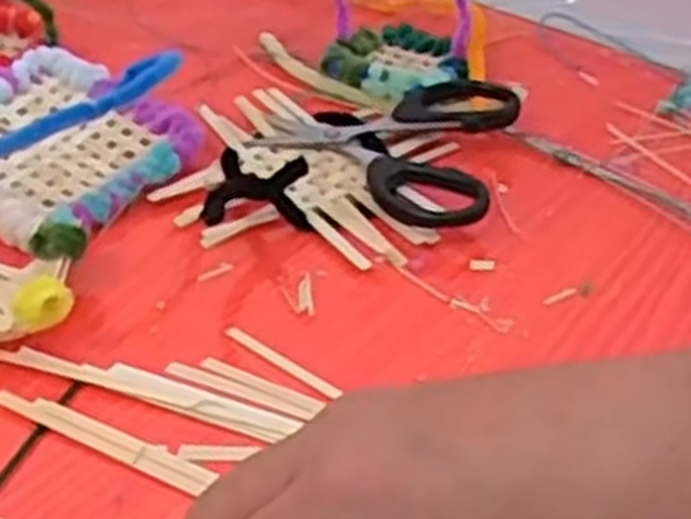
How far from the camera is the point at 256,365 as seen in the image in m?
0.373

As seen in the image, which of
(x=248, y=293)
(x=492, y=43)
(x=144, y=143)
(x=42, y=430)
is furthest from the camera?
(x=492, y=43)

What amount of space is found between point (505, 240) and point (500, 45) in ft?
0.505

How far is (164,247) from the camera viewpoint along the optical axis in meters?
0.425

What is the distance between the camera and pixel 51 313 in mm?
354

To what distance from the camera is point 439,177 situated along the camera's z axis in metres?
0.429

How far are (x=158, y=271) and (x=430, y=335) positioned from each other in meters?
0.105

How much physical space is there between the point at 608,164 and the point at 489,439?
9.78 inches

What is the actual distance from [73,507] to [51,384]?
49mm

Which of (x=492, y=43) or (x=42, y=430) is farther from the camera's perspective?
(x=492, y=43)

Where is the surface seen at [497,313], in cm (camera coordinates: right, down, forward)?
(5.4, 1.9, 39.3)

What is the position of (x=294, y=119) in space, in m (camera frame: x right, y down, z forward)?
(-0.021, -0.059, 0.475)

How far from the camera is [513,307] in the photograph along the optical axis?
15.56 inches

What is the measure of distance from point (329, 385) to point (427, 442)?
0.130m

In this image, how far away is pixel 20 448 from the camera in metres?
0.346

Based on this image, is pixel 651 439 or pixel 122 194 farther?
pixel 122 194

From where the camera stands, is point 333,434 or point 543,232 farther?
point 543,232

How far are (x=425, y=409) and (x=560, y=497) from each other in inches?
1.39

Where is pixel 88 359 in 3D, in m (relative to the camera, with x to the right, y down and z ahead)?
(-0.085, 0.033, 0.371)

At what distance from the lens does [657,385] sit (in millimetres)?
242

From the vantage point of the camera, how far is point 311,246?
42.0 centimetres

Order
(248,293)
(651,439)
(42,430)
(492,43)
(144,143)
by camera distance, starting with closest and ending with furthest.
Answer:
1. (651,439)
2. (42,430)
3. (248,293)
4. (144,143)
5. (492,43)

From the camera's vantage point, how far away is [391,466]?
237 mm
